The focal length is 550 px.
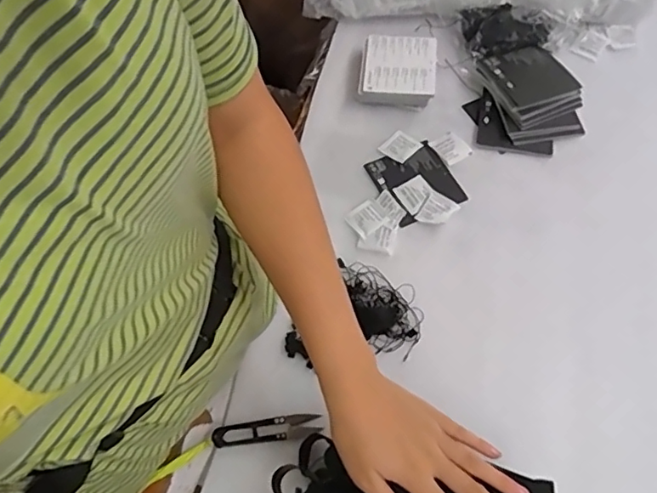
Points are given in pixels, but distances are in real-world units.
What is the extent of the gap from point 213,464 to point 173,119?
36.6 cm

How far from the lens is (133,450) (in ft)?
1.41

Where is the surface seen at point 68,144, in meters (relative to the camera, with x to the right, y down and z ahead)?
(-0.106, -0.042, 0.225)

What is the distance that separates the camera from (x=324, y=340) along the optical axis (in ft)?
1.36

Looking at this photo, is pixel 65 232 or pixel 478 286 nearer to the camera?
pixel 65 232

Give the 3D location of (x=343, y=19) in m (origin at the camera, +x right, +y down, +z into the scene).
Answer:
(0.022, -0.323, 0.790)

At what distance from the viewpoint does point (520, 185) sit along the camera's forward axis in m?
0.66

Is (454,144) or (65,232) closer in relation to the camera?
(65,232)

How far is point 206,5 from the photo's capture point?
0.30 metres

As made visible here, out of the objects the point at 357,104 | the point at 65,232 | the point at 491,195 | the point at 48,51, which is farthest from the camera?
the point at 357,104

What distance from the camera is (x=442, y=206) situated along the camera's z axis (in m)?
0.64

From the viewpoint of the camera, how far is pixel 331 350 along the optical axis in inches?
16.25

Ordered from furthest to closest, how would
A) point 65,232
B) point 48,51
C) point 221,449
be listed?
point 221,449, point 65,232, point 48,51

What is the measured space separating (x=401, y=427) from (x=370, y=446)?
0.03 meters

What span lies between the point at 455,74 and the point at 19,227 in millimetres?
643

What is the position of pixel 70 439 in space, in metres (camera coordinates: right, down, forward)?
(-0.157, 0.117, 0.337)

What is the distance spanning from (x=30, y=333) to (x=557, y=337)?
0.49 metres

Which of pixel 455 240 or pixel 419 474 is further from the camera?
pixel 455 240

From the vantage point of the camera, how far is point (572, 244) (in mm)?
622

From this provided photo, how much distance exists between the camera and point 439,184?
2.135 feet

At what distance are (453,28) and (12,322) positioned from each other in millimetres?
704

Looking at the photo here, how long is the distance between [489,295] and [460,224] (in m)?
0.09

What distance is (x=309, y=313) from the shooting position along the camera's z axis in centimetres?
41.3
